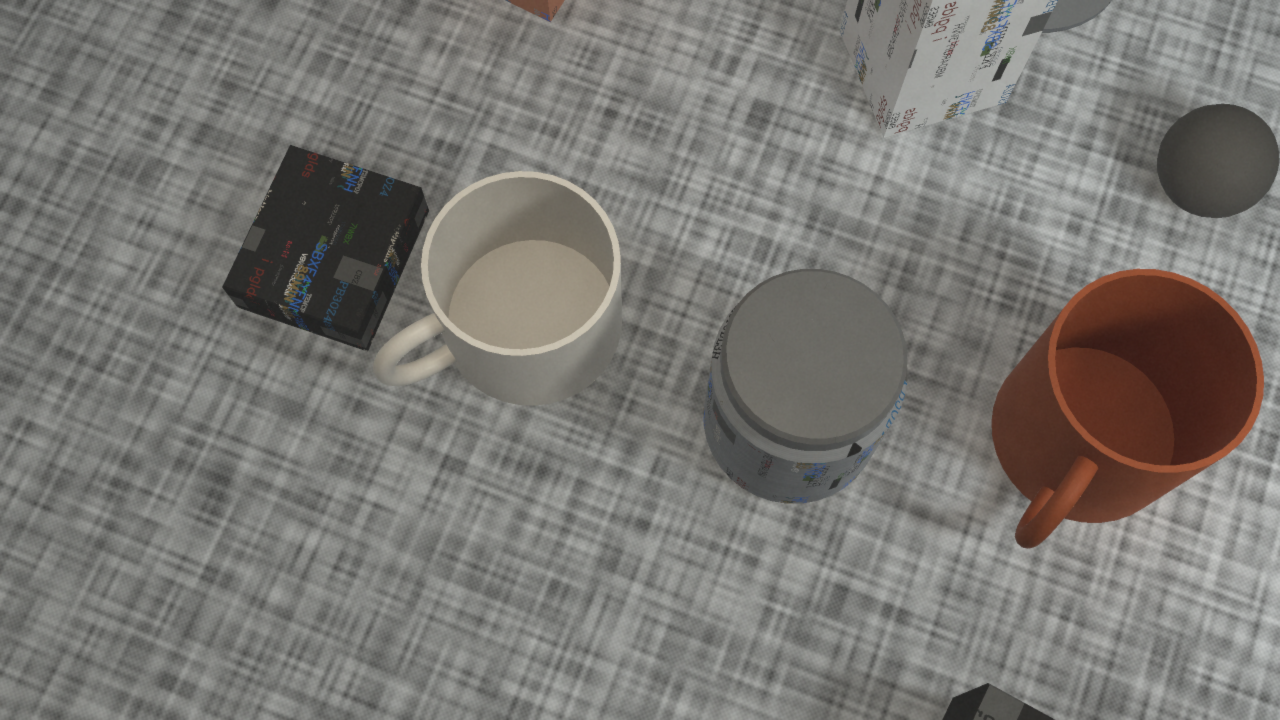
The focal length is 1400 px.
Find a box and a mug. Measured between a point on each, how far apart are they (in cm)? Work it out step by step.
Box: at (327, 247), depth ≈ 68.6 cm
Mug: at (1131, 393), depth ≈ 69.0 cm
Difference across the image ≈ 40.1 cm
Depth difference = 69.0 - 68.6 = 0.4 cm
Straight-line distance = sqrt(difference across the image^2 + depth difference^2) = sqrt(40.1^2 + 0.4^2) = 40.1 cm
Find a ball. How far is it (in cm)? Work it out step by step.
Pixel: (1218, 160)
Edges: (1218, 104), (1218, 217)
Span in pixels = 217 - 104 = 113 px
Physical span ≈ 5.5 cm
Depth = focal length * physical span / span in pixels = 1400 * 5.5 / 113 = 68.1 cm
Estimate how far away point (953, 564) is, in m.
0.667
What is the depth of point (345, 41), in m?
0.756
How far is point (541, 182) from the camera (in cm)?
65.0
